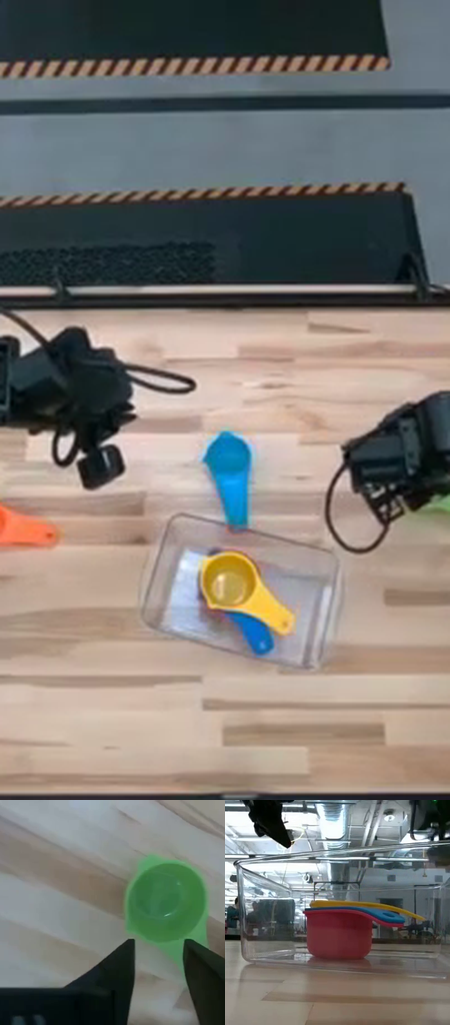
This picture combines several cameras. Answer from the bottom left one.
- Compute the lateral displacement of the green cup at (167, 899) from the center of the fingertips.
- 15mm to the right
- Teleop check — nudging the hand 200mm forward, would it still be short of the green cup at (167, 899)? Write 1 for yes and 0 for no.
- 0
